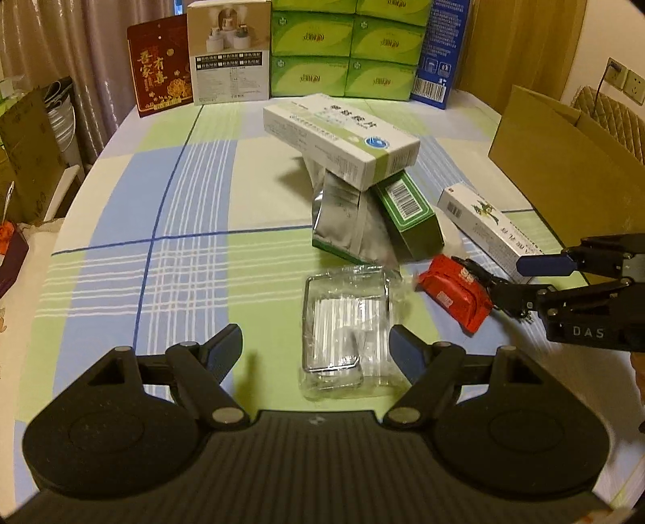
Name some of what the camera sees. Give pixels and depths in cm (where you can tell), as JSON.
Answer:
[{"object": "clear plastic packet", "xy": [347, 323]}, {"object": "checked tablecloth", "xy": [182, 210], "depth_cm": 26.8}, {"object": "dark green box", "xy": [407, 218], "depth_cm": 21.0}, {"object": "foil pouch", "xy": [343, 218], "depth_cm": 20.8}]

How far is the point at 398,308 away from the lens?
214mm

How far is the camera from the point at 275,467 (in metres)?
0.045

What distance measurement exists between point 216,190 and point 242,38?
27.4 centimetres

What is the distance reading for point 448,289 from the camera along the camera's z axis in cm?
20.6

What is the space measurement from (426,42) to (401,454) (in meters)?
0.597

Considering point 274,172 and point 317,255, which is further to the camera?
point 274,172

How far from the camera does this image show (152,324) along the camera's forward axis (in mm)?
190

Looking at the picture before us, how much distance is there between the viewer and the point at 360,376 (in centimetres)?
16.6

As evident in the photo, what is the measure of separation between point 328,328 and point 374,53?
0.462 meters

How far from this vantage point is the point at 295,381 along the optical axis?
0.174 metres

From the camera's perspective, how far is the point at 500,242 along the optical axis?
0.783 ft

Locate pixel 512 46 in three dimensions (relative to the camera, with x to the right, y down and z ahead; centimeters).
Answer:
(52.3, -56.2, 52.5)

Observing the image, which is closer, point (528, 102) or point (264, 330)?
point (264, 330)

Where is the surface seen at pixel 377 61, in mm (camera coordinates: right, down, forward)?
(104, -332, 430)

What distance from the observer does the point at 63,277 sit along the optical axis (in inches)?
8.04

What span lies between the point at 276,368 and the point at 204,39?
1.501 feet

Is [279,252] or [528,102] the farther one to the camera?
[528,102]
